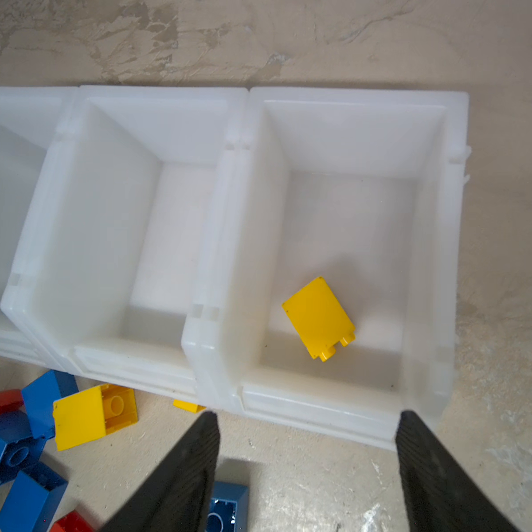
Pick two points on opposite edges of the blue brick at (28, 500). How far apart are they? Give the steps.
Real size ≈ 3.7 cm
Edge pixels: (9, 491), (54, 512)
Size in pixels = √((54 − 9)² + (512 − 491)²) = 50 px
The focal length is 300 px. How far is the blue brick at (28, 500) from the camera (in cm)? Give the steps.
Distance = focal length × real size / size in pixels = 300 × 3.7 / 50 = 22.2 cm
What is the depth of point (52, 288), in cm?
19.7
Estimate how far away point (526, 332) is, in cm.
19.8
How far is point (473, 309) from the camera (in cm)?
20.6
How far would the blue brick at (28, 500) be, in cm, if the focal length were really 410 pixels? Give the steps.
Distance = focal length × real size / size in pixels = 410 × 3.7 / 50 = 30.3 cm
